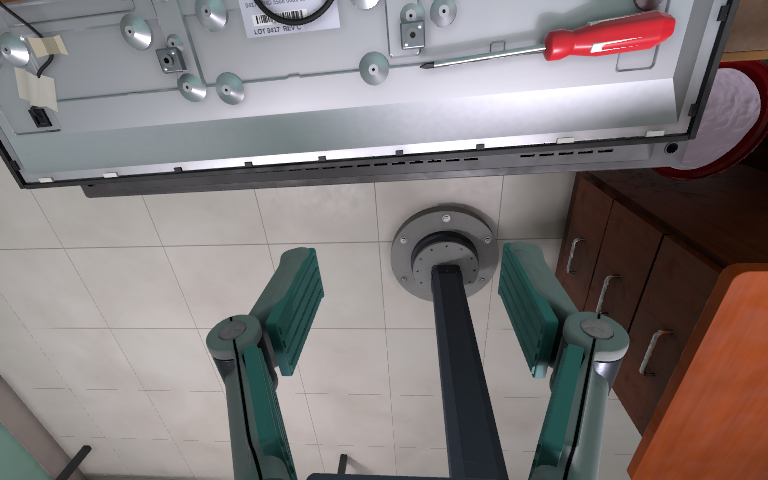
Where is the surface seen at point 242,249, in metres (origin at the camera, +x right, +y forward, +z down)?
(-0.512, 1.240, 0.034)

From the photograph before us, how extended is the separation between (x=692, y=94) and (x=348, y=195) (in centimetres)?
89.2

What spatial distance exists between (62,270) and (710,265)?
1951mm

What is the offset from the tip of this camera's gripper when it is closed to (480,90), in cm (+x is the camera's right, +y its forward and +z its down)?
(7.6, 16.9, -14.9)

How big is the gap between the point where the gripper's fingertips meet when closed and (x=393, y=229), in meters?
1.027

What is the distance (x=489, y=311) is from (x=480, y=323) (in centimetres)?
6.6

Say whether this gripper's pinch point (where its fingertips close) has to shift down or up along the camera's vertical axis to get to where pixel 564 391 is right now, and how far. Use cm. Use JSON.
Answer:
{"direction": "down", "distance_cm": 1.7}

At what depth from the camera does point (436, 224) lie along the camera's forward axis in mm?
1091

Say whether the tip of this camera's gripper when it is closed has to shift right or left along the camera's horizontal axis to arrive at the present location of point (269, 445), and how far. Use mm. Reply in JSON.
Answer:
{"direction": "left", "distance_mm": 34}

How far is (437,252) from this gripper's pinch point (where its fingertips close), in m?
0.944

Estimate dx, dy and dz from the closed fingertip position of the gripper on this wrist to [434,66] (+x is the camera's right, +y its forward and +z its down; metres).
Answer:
(0.033, 0.151, -0.161)

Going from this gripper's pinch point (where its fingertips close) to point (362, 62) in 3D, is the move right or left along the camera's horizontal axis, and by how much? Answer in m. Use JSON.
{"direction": "left", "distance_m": 0.028}

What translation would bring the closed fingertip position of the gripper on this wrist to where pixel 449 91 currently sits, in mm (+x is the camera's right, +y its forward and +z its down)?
(49, 171, -149)

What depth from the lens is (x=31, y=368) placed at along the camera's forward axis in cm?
164.3

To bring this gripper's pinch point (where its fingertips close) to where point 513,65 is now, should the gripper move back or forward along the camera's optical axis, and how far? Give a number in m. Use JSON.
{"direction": "forward", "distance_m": 0.158}

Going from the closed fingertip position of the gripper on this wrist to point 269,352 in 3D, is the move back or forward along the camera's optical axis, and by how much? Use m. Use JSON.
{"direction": "back", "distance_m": 0.022}

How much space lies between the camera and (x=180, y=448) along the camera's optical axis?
1.883m

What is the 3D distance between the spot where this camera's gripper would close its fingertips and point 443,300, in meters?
0.818

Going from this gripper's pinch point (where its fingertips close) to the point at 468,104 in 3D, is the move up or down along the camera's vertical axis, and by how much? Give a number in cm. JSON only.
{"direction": "up", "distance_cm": 14.0}

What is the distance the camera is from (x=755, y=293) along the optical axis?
0.454 m
